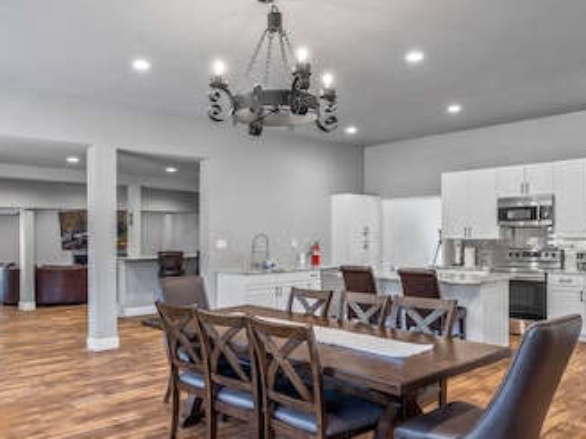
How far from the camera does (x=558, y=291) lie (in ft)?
20.6

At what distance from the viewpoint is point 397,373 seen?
2276mm

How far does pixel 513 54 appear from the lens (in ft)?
15.1

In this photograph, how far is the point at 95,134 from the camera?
590 cm

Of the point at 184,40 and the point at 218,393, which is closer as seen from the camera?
the point at 218,393

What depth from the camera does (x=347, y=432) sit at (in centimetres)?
242

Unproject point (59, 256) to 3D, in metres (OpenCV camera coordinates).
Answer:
(-5.50, 0.88, 12.68)

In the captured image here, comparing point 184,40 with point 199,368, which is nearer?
point 199,368

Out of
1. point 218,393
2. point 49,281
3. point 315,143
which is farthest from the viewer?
point 49,281

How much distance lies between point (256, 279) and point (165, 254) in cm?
247

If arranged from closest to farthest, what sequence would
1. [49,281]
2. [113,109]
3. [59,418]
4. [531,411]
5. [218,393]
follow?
1. [531,411]
2. [218,393]
3. [59,418]
4. [113,109]
5. [49,281]

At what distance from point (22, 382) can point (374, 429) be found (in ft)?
11.3

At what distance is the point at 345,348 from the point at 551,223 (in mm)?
4783

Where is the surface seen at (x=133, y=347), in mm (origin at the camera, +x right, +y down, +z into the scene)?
(-1821, 1457, 6098)

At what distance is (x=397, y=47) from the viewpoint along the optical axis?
4.39 meters

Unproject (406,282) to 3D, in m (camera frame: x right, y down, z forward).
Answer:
(1.03, 0.59, 4.99)

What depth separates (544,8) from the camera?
3.68 meters

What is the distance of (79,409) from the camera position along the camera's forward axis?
3891 millimetres

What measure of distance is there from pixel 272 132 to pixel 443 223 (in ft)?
8.73

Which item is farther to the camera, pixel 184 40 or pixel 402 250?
pixel 402 250

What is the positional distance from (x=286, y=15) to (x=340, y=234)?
15.9 ft

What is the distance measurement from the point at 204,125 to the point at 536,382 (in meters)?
5.47

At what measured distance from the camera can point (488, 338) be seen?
17.2 ft
